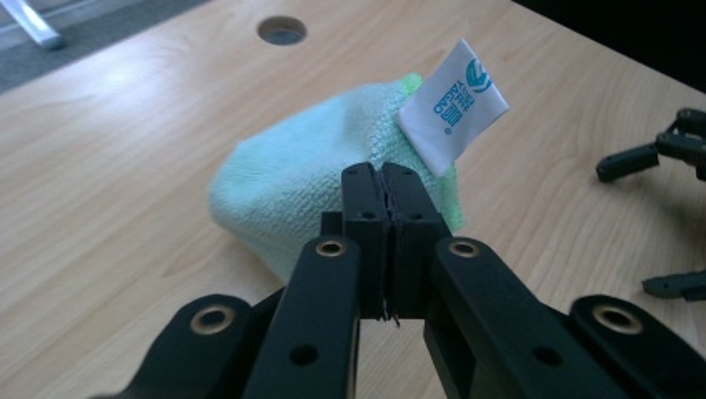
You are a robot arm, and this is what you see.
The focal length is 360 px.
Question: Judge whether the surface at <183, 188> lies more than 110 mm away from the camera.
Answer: yes

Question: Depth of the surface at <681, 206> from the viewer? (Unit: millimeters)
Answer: Around 297 mm.

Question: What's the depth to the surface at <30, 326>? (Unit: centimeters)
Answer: 19.8 cm, roughly.

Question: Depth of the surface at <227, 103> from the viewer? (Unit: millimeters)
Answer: Around 299 mm.

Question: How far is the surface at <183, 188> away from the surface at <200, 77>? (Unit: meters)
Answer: About 0.115 m.

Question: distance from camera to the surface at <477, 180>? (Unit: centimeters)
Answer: It's roughly 28.5 cm from the lens.

